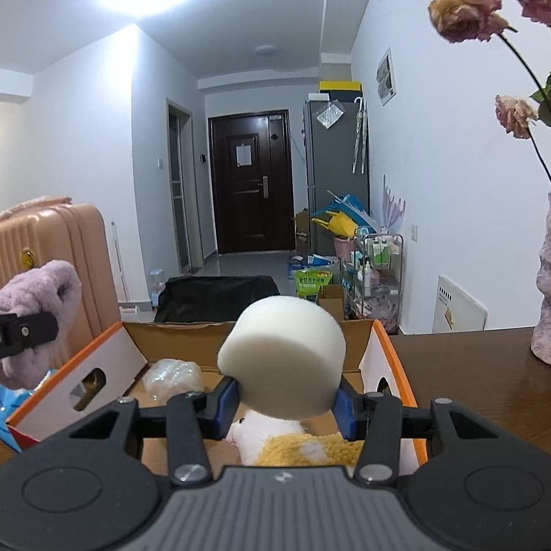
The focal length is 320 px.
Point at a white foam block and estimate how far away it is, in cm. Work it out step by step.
Location: (284, 352)
Edges: (226, 338), (341, 375)
Span in the image = √((341 - 226)² + (375 - 338)²) = 121 px
True span ≈ 4.8 cm
Distance from the camera = focal length × true span / span in the image = 320 × 4.8 / 121 = 12.7 cm
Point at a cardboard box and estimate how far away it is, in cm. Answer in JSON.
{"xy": [373, 360], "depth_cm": 32.3}
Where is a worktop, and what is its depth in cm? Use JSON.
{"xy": [496, 403], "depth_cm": 28.5}
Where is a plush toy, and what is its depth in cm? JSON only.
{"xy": [284, 445], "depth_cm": 19.8}
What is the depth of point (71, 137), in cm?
206.6
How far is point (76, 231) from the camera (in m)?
0.35
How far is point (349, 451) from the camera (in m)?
0.19
